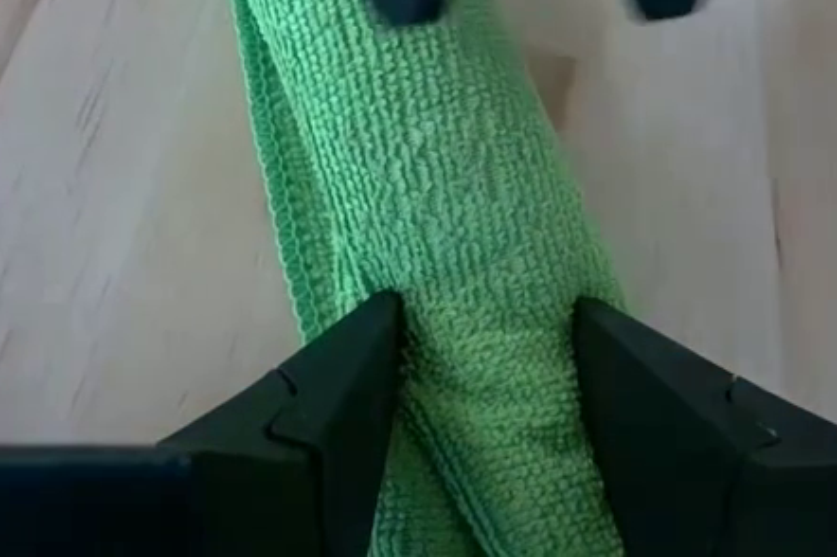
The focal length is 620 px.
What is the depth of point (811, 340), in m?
0.12
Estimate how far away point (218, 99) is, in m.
0.12
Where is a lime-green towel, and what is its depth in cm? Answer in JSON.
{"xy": [427, 203], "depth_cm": 10.3}
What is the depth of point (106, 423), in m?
0.10
